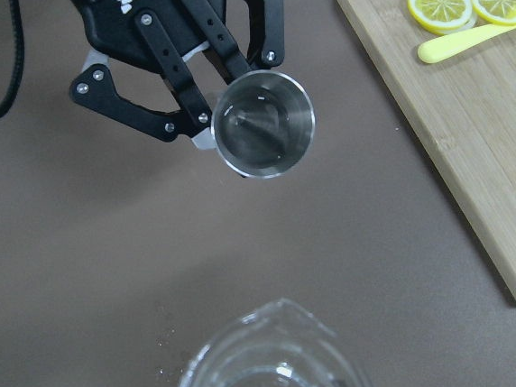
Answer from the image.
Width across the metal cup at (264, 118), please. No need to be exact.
~0.05 m
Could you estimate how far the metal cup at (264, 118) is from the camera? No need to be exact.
~0.21 m
